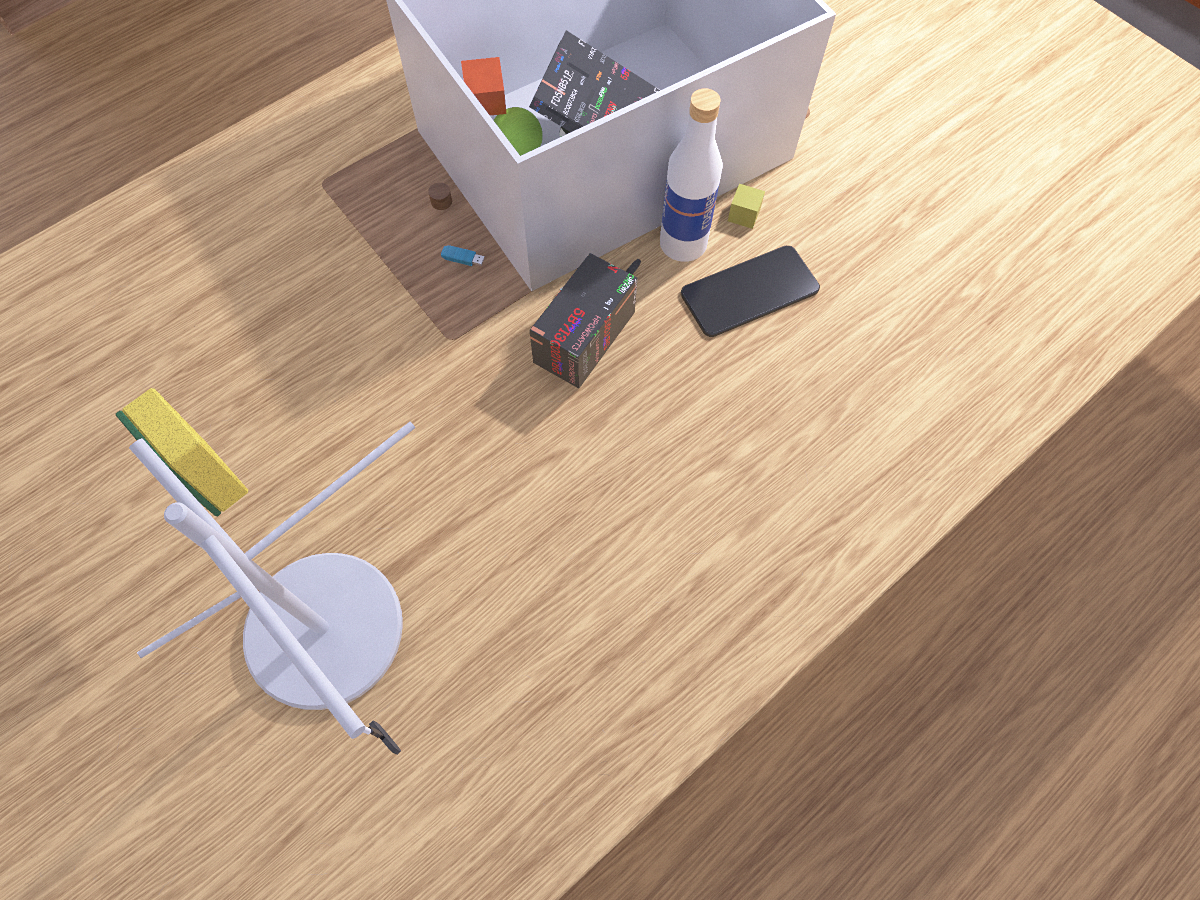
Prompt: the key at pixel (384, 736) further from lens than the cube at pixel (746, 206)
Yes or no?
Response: no

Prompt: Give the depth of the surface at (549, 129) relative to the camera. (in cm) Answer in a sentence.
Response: In this image, the depth of the surface at (549, 129) is roughly 116 centimeters.

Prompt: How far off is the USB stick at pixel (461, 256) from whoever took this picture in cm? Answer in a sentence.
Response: The photo places the USB stick at pixel (461, 256) at a depth of 107 centimeters.

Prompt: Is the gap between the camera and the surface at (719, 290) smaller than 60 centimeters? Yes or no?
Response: no

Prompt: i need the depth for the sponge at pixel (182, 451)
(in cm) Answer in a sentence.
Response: Seen from the camera, the sponge at pixel (182, 451) lies at a depth of 71 centimeters.

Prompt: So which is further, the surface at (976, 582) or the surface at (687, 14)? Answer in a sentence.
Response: Between the surface at (976, 582) and the surface at (687, 14), the object deeper in the scene is the surface at (976, 582).

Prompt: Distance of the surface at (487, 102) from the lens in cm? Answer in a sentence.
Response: The camera is separated from the surface at (487, 102) by 106 centimeters.

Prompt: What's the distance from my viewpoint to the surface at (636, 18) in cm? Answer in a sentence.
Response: The z-distance from the camera to the surface at (636, 18) is 121 centimeters.

